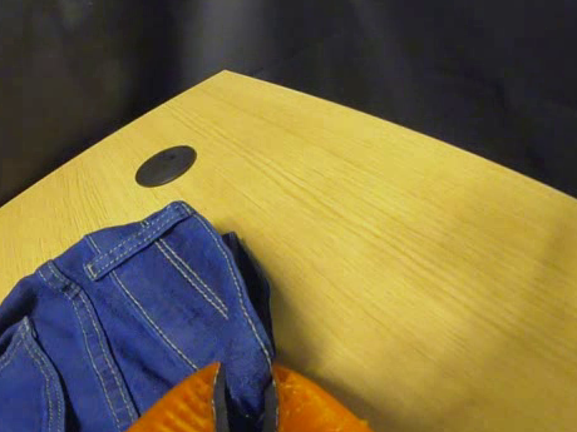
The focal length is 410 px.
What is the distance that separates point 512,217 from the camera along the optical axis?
0.610ft

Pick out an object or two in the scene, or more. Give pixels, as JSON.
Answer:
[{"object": "waist", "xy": [167, 277]}]

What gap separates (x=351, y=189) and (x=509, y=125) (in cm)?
45.9

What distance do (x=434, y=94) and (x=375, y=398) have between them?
59.0 centimetres

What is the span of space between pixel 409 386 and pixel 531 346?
0.05 metres

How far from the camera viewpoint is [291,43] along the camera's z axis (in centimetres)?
54.2

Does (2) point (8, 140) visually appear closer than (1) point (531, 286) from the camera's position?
No

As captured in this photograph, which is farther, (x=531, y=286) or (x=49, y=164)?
(x=49, y=164)

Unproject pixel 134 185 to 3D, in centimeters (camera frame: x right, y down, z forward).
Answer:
(-12.6, -2.8, 31.4)

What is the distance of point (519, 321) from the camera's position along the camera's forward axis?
5.71 inches

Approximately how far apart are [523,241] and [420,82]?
51.2 centimetres

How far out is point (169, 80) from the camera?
18.44 inches

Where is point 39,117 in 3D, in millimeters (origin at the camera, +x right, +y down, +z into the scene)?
(-280, -126, 382)

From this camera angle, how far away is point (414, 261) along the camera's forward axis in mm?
185

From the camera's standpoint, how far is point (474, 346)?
0.473ft

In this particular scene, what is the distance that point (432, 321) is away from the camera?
15.9 cm

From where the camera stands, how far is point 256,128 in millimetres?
326

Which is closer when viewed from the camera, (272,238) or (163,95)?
(272,238)
